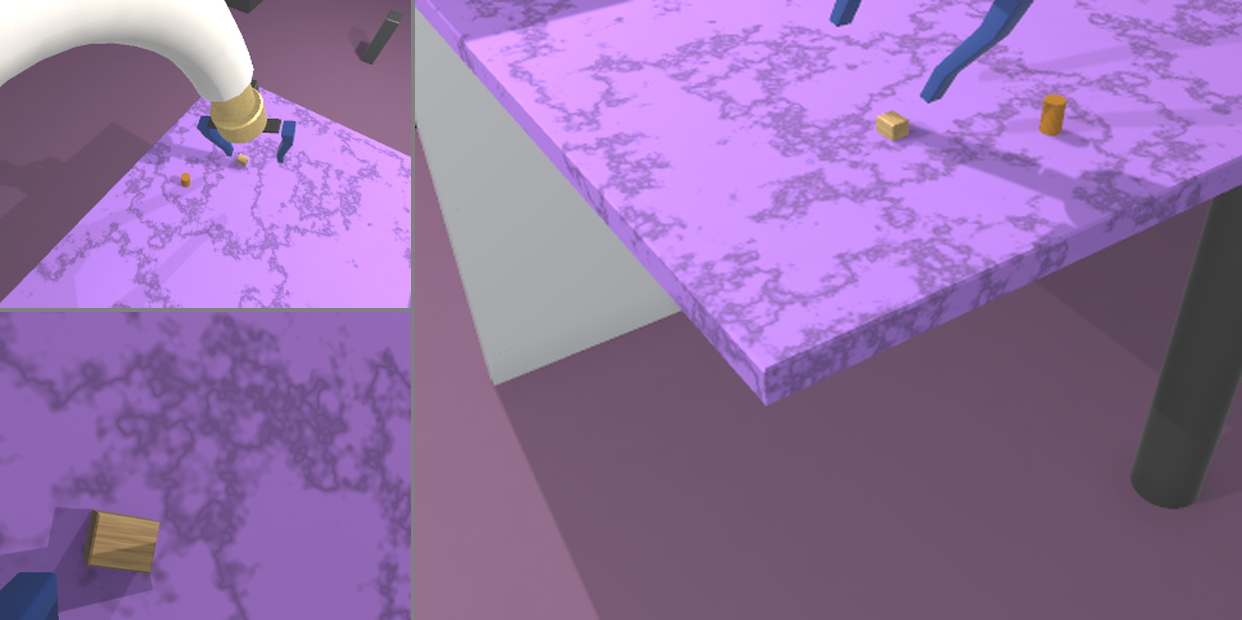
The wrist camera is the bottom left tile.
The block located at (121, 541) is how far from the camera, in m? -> 0.132 m.
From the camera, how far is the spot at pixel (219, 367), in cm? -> 16.1 cm.
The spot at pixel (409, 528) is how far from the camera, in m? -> 0.193 m.
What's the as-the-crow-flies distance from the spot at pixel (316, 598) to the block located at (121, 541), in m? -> 0.086 m.
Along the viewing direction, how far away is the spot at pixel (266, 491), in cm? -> 16.7 cm.
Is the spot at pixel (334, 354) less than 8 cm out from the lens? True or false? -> False.
